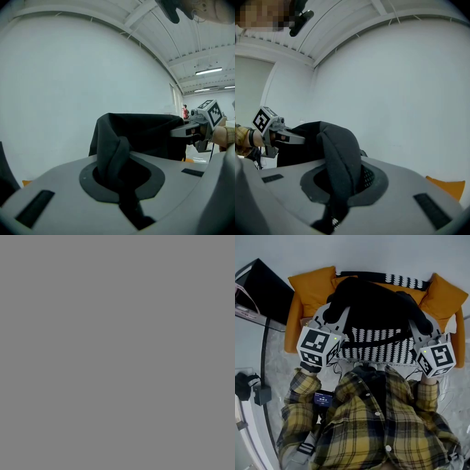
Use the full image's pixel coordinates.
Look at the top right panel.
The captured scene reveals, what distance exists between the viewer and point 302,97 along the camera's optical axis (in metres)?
1.298

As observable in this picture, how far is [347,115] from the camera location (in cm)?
76.1

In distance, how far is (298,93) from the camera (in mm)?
1224

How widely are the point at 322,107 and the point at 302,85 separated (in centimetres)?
90.0

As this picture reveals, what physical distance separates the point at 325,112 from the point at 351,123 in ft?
1.690

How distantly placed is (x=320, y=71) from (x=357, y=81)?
1.180 meters

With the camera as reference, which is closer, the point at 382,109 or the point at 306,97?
the point at 382,109

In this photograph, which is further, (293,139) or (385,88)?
(385,88)

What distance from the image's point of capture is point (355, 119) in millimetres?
696

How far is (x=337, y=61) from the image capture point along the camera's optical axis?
105.6cm

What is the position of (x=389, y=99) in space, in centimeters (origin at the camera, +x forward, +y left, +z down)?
(53.7, -30.8, -15.5)

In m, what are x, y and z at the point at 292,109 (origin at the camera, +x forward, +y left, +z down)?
(1.129, 1.232, -0.183)

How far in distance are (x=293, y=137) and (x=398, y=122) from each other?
2.010ft

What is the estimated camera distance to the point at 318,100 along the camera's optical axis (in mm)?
1172

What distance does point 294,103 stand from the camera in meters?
1.168

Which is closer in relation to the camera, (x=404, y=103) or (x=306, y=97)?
(x=404, y=103)

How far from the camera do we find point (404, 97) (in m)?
0.466
